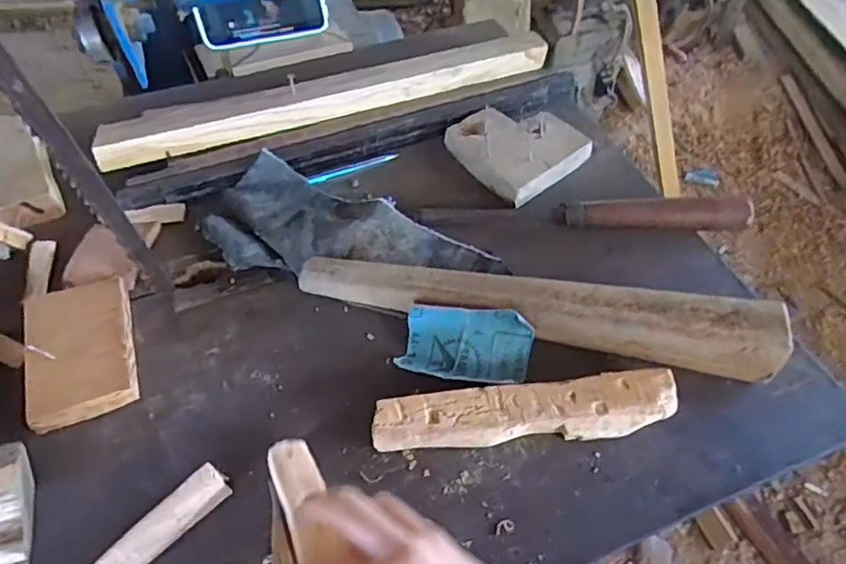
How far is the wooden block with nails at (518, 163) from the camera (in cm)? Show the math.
Edges: (481, 109), (556, 183)
True span ≈ 10.6 cm
Span in the image = √((556 − 481)² + (183 − 109)²) = 105 px
Focal length ≈ 580 px
Distance = focal length × true span ÷ span in the image = 580 × 10.6 ÷ 105 = 58.6 cm
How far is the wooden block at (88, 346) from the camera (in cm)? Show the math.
Edges: (78, 285), (78, 422)
True span ≈ 10.3 cm
Span in the image = 422 − 285 = 137 px
Distance = focal length × true span ÷ span in the image = 580 × 10.3 ÷ 137 = 43.6 cm
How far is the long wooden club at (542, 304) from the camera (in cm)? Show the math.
Edges: (303, 291), (793, 342)
True span ≈ 37.2 cm
Span in the image = √((793 − 303)² + (342 − 291)²) = 493 px
Distance = focal length × true span ÷ span in the image = 580 × 37.2 ÷ 493 = 43.8 cm
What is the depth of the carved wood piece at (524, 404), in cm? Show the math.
Edges: (370, 430), (677, 398)
True span ≈ 21.4 cm
Span in the image = √((677 − 370)² + (430 − 398)²) = 309 px
Distance = focal length × true span ÷ span in the image = 580 × 21.4 ÷ 309 = 40.2 cm
